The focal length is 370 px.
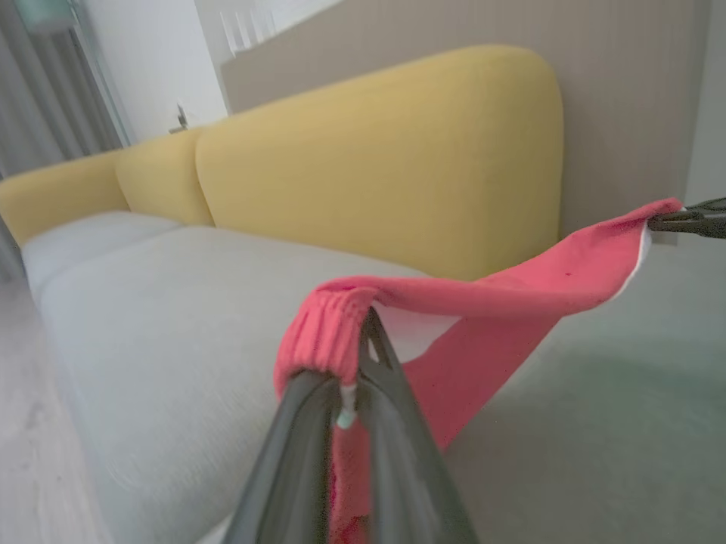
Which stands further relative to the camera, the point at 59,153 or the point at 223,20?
the point at 59,153

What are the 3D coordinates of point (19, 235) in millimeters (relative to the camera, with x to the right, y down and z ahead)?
(-1923, -209, 1936)

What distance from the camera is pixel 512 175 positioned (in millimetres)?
610

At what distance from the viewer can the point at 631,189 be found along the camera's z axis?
711 millimetres

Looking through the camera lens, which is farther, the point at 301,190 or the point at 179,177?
the point at 179,177

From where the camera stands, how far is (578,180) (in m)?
0.764

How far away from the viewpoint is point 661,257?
505mm

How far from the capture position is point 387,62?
0.972 m

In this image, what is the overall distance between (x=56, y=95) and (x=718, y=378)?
142.37 inches

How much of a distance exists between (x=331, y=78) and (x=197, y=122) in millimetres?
997

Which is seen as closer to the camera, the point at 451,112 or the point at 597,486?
the point at 597,486

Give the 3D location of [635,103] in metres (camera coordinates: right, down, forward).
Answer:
(0.477, -0.295, 0.659)

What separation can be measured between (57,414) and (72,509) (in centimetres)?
41.4

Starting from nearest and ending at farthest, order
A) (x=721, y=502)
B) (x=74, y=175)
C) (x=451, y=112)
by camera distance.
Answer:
(x=721, y=502), (x=451, y=112), (x=74, y=175)

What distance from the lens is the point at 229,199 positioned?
121.4 cm

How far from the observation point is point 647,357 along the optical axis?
1.078 feet

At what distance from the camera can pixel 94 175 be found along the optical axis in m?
2.054

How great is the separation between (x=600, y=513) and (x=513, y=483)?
5.1 centimetres

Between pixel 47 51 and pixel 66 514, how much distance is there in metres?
3.154

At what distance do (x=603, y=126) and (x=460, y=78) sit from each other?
12.85 inches

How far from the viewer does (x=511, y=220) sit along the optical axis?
0.638 metres

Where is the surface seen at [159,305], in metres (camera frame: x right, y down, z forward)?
(-0.378, 0.062, 0.666)

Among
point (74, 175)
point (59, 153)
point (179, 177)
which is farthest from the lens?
point (59, 153)
